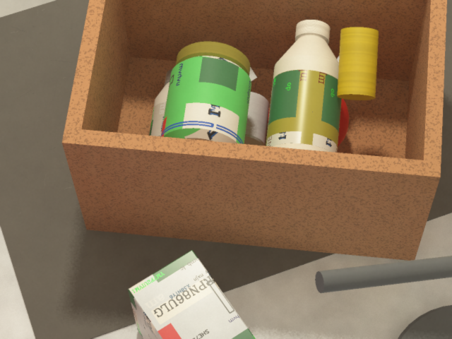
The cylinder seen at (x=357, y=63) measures 3.1 cm across.
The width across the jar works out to 7.0 cm.
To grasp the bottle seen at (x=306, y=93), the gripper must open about 5.5 cm.
